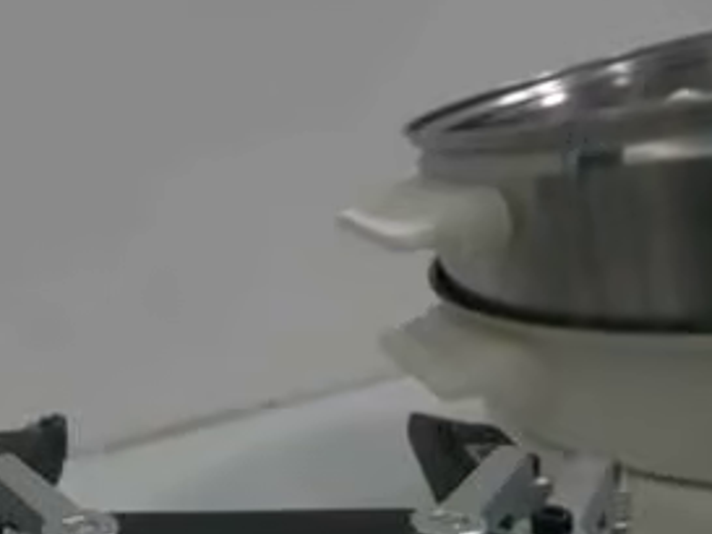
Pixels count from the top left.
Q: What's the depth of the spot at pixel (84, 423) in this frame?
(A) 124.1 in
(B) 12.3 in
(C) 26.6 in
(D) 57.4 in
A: C
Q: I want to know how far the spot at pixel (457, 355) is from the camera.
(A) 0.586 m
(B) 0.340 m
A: B
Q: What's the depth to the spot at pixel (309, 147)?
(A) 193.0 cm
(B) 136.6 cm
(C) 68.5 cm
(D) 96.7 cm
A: C
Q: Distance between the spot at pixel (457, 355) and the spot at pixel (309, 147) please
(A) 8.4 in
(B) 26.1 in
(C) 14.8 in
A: C
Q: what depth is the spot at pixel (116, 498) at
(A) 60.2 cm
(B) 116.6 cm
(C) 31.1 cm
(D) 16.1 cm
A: A
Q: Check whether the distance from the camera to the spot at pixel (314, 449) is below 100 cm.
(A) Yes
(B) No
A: A
